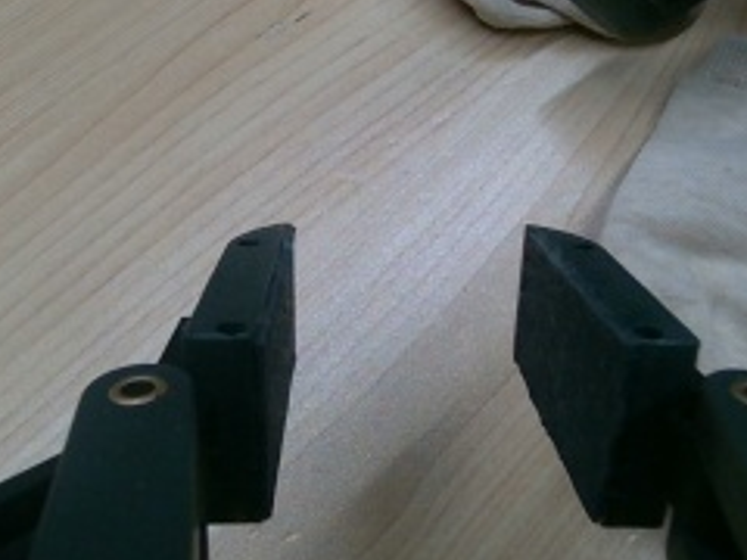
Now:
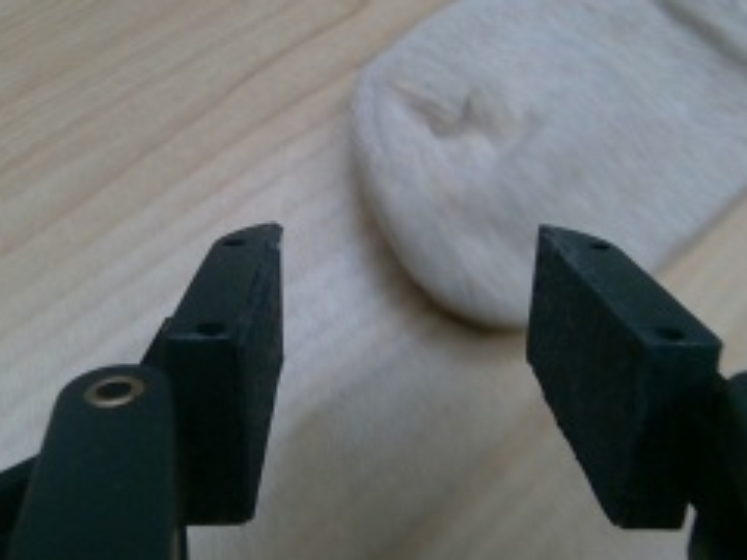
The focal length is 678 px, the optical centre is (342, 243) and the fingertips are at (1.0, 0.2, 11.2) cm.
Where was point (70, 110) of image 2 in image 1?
[36, 101]
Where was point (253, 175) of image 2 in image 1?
[178, 128]
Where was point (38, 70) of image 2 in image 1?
[11, 75]
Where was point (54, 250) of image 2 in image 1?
[31, 202]
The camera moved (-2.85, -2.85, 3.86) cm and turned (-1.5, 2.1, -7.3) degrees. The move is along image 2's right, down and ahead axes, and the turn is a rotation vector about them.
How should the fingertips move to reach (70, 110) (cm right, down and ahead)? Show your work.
Match in image 1: (36, 101)
Lens distortion: small
Without the rotation = (36, 101) rotated by (1.5, -2.1, 7.3) degrees = (26, 39)
Shift in y = 39 - 110 = -71 px
Pixels from centre = 39 - 243 = -204 px
Depth = (focal length * move down - pixels from centre * move ahead) / shift = (678 * (-2.85) - (-204) * 3.86) / (-71) = (-1932.3 - (-787.44)) / (-71) = -1144.86 / (-71) = 16.1 cm
Right of the camera = (x - centre x) * depth / focal length = (70 - 342) * 16.1 / 678 = -6.5 cm
Down from the camera = (y - centre y) * depth / focal length = (110 - 243) * 16.1 / 678 = -3.2 cm
Offset = (right, down, depth) - fingertips = (-6.5, -3.2, 16.1) - (1.0, 0.2, 11.2) = (-7.5, -3.4, 4.9) cm
Between the fingers? no
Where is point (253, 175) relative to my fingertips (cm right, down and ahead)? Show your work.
Match in image 1: (178, 128)
Lens distortion: small
Without the rotation = (178, 128) rotated by (1.5, -2.1, 7.3) degrees = (168, 87)
Shift in y = 87 - 175 = -88 px
Pixels from centre = 87 - 243 = -156 px
Depth = (focal length * move down - pixels from centre * move ahead) / shift = (678 * (-2.85) - (-156) * 3.86) / (-88) = (-1932.3 - (-602.16)) / (-88) = -1330.14 / (-88) = 15.1 cm
Right of the camera = (x - centre x) * depth / focal length = (253 - 342) * 15.1 / 678 = -2.0 cm
Down from the camera = (y - centre y) * depth / focal length = (175 - 243) * 15.1 / 678 = -1.5 cm
Offset = (right, down, depth) - fingertips = (-2.0, -1.5, 15.1) - (1.0, 0.2, 11.2) = (-3.0, -1.7, 3.9) cm
Between the fingers? no
